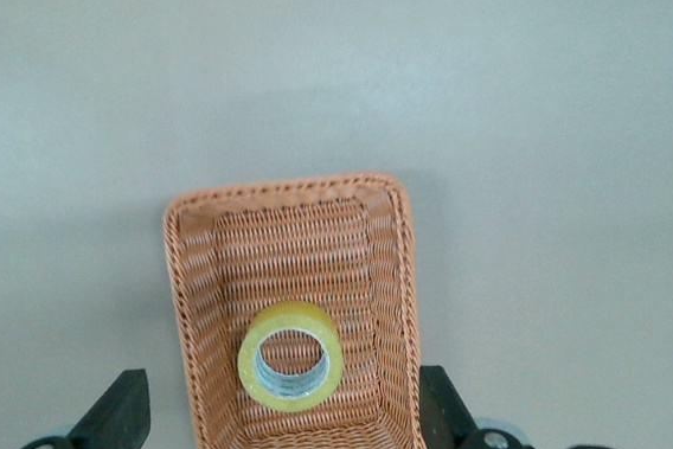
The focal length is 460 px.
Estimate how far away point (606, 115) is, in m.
0.49
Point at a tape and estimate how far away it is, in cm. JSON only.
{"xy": [283, 392], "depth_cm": 50.0}
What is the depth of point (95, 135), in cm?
49.6
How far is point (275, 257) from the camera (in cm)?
51.6
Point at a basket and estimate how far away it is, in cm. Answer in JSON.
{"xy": [326, 242], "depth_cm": 51.0}
